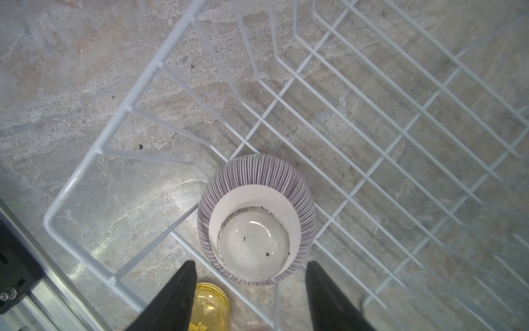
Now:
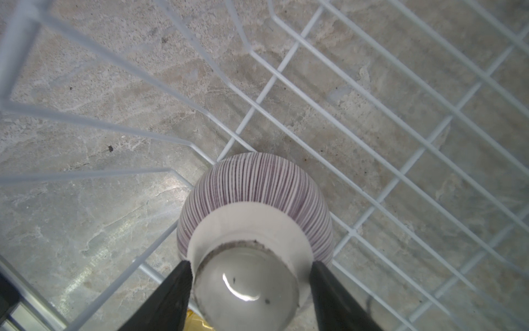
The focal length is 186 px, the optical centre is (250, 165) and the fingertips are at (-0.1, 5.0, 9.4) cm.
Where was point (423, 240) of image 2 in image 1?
[387, 231]
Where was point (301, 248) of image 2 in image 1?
[292, 218]
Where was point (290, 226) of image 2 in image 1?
[284, 202]
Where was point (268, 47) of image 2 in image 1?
[271, 77]
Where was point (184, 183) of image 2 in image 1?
[200, 177]
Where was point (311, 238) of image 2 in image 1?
[299, 212]
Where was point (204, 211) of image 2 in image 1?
[224, 190]
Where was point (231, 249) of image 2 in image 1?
[245, 212]
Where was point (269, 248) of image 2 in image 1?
[271, 212]
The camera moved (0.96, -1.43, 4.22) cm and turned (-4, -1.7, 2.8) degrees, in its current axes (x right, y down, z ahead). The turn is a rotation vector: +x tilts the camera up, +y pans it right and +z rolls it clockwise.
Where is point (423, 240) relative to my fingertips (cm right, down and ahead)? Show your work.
Match in image 1: (387, 231)
Lens distortion: small
With the camera's turn undone = (387, 231) rotated by (4, 1.7, -2.8) degrees = (395, 211)
Disparity in y = 211 - 240 = -29 px
Pixels from centre = 211 - 165 = 46 px
Depth = (focal length × move down - pixels from centre × move ahead) / disparity = (186 × (-1.43) - 46 × 4.22) / (-29) = (-265.98 - 194.12) / (-29) = -460.1 / (-29) = 15.9 cm
Right of the camera ≈ 14.9 cm
Down from the camera ≈ 6.1 cm
From the fingertips = (right, down, depth) - fingertips = (14.9, 6.1, 15.9) - (-0.1, 5.0, 9.4) = (15.0, 1.1, 6.5) cm
Between the fingers? no
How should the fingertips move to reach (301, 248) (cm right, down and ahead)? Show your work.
Match in image 1: (292, 218)
Lens distortion: small
With the camera's turn undone = (292, 218) rotated by (4, 1.7, -2.8) degrees = (299, 202)
Disparity in y = 202 - 248 = -46 px
Pixels from centre = 202 - 165 = 37 px
Depth = (focal length × move down - pixels from centre × move ahead) / disparity = (186 × (-1.43) - 37 × 4.22) / (-46) = (-265.98 - 156.14) / (-46) = -422.12 / (-46) = 9.2 cm
Right of the camera ≈ 2.5 cm
Down from the camera ≈ 3.8 cm
From the fingertips = (right, down, depth) - fingertips = (2.5, 3.8, 9.2) - (-0.1, 5.0, 9.4) = (2.6, -1.2, -0.2) cm
Between the fingers? maybe
